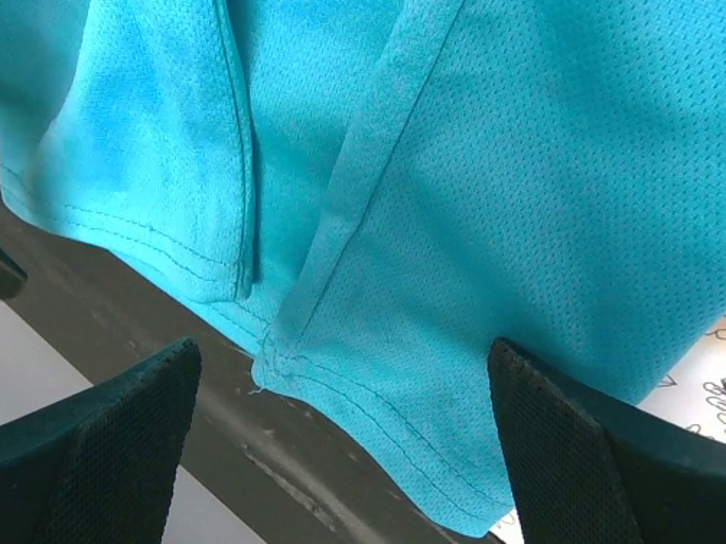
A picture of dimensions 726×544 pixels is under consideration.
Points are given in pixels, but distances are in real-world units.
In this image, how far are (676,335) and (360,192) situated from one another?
7.5 centimetres

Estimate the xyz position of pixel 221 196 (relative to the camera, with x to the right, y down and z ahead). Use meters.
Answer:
(-0.040, -0.021, 0.161)

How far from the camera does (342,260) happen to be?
149 millimetres

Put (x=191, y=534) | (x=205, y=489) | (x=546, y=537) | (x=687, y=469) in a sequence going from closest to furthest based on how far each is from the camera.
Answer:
(x=687, y=469), (x=546, y=537), (x=205, y=489), (x=191, y=534)

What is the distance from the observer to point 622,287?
11.6 cm

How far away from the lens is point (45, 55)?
0.587 feet

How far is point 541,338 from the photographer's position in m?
0.130

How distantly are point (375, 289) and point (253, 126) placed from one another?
0.054m

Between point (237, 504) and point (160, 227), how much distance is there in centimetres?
15.7

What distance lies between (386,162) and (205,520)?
25.0 cm

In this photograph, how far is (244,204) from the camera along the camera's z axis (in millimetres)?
160

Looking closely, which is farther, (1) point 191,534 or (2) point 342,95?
(1) point 191,534

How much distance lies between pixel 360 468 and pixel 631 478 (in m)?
0.148

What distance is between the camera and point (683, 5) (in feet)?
0.299

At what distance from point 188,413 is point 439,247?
7.2 centimetres

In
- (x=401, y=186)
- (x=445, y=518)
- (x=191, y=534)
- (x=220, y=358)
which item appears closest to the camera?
(x=401, y=186)

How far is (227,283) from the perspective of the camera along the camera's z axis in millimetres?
175

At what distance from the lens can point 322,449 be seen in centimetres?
21.6

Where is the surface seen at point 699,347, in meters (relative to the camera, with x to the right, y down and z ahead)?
(0.074, 0.017, 0.125)

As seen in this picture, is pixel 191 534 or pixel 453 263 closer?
pixel 453 263

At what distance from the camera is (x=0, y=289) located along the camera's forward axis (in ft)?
0.613

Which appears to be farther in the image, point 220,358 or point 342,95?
point 220,358

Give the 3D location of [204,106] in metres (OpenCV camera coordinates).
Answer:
(-0.041, -0.043, 0.146)
